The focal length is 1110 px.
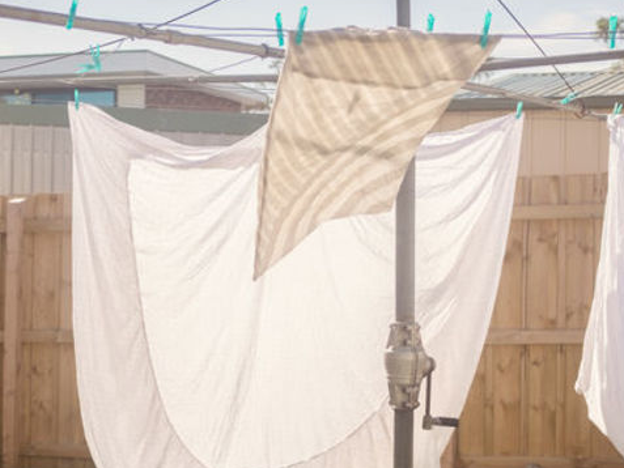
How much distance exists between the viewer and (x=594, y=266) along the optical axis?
5.71m

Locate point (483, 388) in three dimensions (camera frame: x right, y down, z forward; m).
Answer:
(0.89, 0.80, 5.76)

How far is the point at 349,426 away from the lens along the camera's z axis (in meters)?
4.32

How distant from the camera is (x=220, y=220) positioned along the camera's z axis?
14.2 ft

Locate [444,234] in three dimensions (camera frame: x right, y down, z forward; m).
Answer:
(0.52, 0.00, 4.39)

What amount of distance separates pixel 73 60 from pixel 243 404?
47.8 feet

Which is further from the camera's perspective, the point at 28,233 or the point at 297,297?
the point at 28,233

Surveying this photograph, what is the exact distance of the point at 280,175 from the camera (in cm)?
298

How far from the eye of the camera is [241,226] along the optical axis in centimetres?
430

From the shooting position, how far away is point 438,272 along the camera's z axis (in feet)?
14.2

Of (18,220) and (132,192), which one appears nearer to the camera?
(132,192)

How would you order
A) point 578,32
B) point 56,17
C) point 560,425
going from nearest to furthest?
1. point 56,17
2. point 578,32
3. point 560,425

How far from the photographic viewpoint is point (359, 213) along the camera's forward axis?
3154mm

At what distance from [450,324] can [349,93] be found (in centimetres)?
158

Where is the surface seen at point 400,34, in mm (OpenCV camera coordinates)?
(229, -515, 2900)

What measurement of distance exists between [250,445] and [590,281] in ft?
7.47

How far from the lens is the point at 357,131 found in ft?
9.97

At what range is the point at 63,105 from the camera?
9.98m

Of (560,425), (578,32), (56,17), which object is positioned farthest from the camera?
(560,425)

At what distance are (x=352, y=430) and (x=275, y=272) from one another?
69 centimetres

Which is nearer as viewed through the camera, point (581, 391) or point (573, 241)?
point (581, 391)

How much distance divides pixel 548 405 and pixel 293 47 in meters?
3.35

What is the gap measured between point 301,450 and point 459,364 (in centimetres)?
70
